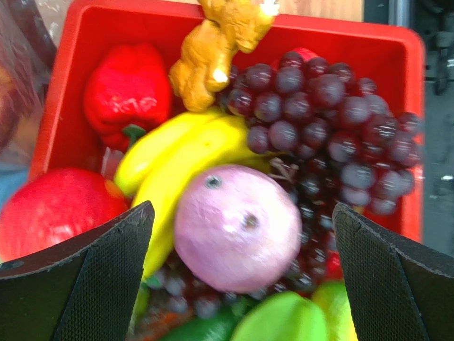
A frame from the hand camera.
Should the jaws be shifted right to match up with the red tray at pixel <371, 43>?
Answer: yes
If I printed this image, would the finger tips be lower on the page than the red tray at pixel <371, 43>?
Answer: Yes.
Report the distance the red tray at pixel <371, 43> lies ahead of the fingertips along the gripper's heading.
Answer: Around 17 cm to go.
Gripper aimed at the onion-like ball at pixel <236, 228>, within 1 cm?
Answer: no
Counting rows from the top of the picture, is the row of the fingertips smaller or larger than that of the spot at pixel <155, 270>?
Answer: The row number is smaller for the fingertips.
